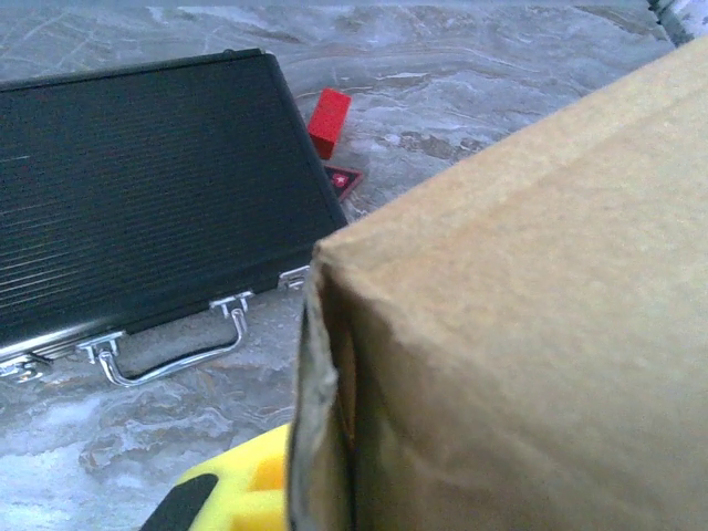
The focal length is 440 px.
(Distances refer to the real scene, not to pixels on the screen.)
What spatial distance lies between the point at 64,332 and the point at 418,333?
0.960 feet

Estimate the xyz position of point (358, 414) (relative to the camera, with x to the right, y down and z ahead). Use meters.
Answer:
(0.000, 0.025, 0.072)

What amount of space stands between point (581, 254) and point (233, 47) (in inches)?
18.91

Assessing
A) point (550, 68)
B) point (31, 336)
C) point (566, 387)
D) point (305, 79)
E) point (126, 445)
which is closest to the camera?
point (566, 387)

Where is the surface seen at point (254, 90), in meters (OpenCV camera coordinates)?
(-0.088, -0.149, 0.366)

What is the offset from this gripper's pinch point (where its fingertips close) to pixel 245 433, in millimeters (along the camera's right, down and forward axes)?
(-90, 94, 241)

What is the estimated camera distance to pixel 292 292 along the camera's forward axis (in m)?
0.381

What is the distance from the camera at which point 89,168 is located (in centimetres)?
31.0

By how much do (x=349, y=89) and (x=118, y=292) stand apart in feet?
1.043

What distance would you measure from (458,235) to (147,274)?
0.275 meters

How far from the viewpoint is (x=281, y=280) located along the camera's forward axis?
33.8 centimetres

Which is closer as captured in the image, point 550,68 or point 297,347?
point 297,347

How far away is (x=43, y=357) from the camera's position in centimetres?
29.0

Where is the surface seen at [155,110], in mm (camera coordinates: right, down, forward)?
(-160, -123, 338)

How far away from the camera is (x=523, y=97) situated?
1.742 ft

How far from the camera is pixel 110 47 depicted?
0.425 metres

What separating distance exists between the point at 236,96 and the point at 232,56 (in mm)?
42

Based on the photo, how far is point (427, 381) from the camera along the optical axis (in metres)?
0.061

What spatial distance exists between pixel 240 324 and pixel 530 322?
11.88 inches

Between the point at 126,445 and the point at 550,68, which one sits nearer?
the point at 126,445

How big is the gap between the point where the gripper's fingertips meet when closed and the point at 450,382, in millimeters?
40

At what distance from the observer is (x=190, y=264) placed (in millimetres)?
305

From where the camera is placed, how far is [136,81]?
1.123ft

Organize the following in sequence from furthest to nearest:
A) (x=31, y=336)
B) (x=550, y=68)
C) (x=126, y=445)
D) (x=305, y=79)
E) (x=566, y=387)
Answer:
(x=550, y=68) > (x=305, y=79) > (x=126, y=445) > (x=31, y=336) > (x=566, y=387)

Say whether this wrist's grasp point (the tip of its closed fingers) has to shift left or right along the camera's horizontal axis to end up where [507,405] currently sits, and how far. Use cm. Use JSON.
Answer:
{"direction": "right", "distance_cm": 1.9}

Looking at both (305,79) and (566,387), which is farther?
(305,79)

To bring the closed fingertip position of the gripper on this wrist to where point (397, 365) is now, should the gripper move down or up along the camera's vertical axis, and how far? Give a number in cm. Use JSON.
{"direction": "up", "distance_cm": 2.0}
